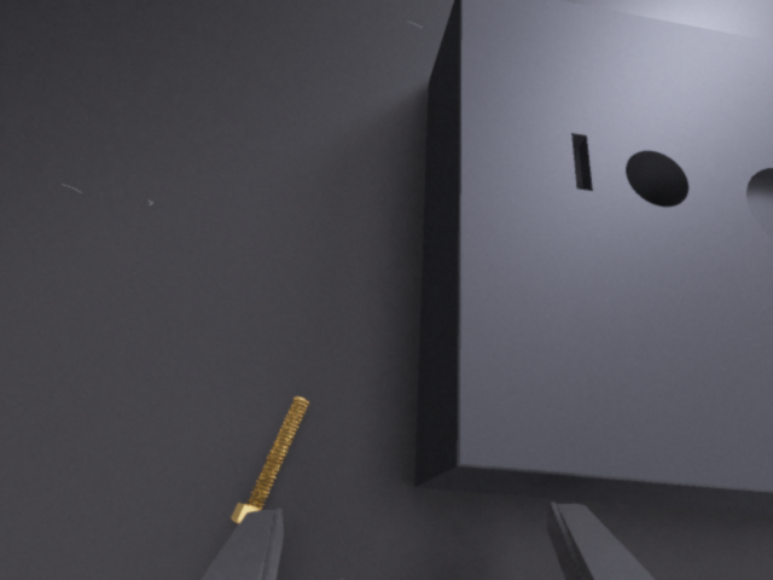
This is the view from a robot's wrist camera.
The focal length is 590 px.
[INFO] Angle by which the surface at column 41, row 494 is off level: 0 deg
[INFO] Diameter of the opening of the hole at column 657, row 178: 21 mm
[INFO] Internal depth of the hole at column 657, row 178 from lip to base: 17 mm
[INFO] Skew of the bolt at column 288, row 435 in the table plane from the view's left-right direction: 69 deg
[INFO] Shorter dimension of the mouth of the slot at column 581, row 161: 5 mm
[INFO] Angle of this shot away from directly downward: 26 deg
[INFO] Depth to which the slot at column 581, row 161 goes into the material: 6 mm
